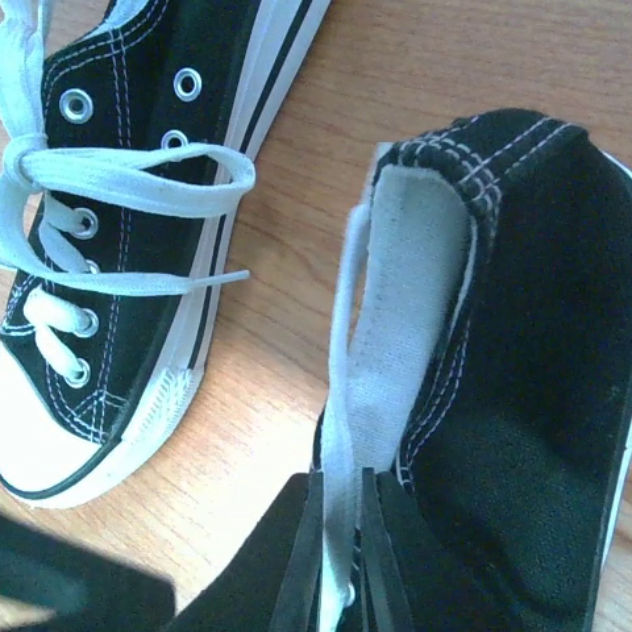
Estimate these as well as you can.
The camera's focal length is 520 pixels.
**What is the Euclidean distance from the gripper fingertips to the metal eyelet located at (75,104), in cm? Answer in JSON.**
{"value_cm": 13.5}

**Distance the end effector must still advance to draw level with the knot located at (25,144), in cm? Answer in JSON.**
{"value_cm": 7.5}

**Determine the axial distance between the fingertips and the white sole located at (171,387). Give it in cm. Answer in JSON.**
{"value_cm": 7.9}

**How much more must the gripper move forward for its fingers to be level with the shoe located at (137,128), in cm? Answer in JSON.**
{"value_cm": 9.2}

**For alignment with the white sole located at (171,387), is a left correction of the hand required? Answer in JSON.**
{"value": true}

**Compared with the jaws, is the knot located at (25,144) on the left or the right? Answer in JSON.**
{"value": "left"}

